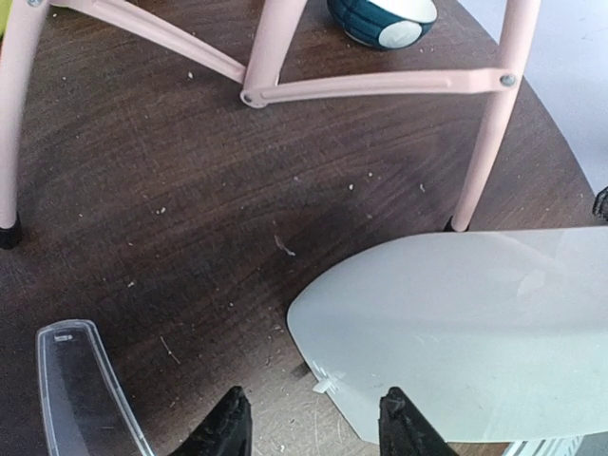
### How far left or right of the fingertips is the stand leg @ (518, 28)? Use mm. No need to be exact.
77 mm to the right.

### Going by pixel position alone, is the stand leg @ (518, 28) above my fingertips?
Yes.

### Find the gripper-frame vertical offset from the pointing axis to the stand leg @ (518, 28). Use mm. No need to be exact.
124 mm up.

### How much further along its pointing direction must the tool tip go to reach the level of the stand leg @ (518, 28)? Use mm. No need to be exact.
50 mm.

